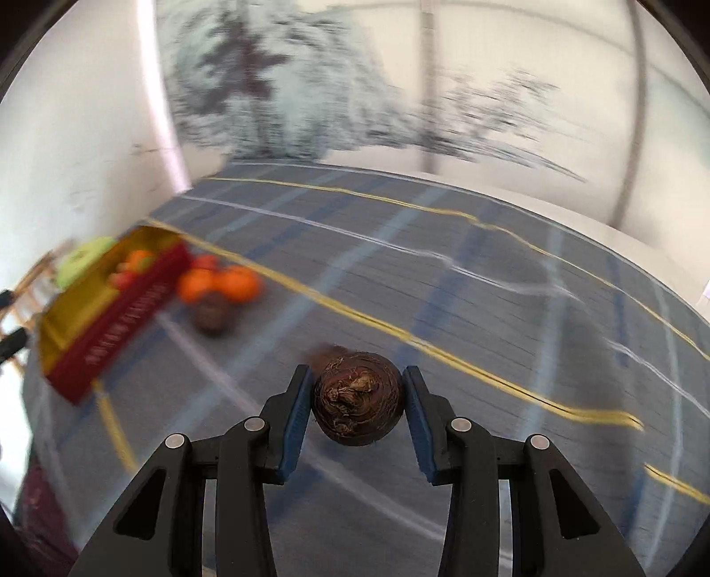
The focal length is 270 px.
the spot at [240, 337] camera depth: 0.215 m
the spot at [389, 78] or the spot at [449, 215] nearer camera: the spot at [449, 215]
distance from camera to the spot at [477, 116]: 0.458 m
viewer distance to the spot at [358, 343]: 0.204 m
